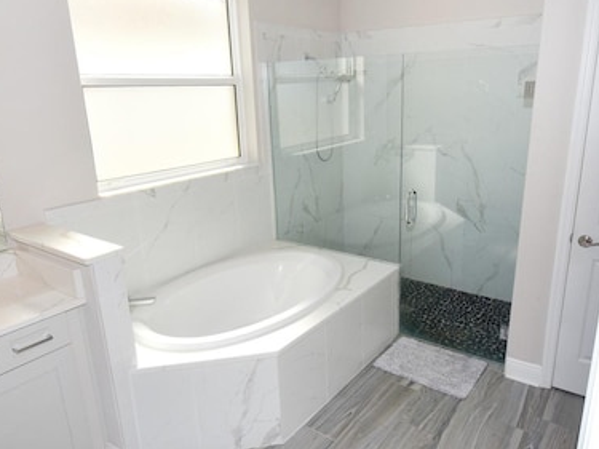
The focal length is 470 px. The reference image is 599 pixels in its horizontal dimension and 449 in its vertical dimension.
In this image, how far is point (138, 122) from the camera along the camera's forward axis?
9.28 ft

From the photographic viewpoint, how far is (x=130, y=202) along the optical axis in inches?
103

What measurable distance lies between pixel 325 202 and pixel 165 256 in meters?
1.42

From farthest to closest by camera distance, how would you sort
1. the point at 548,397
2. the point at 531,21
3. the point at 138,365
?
the point at 531,21 → the point at 548,397 → the point at 138,365

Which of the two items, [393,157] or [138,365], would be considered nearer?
[138,365]

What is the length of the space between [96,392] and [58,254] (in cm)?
63

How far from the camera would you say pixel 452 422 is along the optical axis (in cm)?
233

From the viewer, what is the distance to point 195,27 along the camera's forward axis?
3.02m

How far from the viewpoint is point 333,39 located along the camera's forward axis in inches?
149

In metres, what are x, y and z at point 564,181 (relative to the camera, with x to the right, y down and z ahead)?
(1.29, -0.21, 2.23)

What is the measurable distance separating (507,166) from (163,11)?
2.36 meters

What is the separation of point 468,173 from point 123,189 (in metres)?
2.25

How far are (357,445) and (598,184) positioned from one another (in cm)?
168

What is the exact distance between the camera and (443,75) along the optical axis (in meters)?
3.20

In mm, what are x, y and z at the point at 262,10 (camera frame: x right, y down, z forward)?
(-236, -1414, 3145)

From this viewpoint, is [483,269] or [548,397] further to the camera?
[483,269]

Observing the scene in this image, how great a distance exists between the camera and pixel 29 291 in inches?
81.1

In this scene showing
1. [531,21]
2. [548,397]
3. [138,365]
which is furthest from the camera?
[531,21]

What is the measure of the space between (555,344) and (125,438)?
2184mm

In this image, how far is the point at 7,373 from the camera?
1.78 m

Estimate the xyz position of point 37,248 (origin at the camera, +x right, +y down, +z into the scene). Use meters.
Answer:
(-1.11, 0.10, 2.06)

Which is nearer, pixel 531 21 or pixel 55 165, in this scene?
pixel 55 165

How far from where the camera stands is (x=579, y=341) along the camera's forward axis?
2381mm
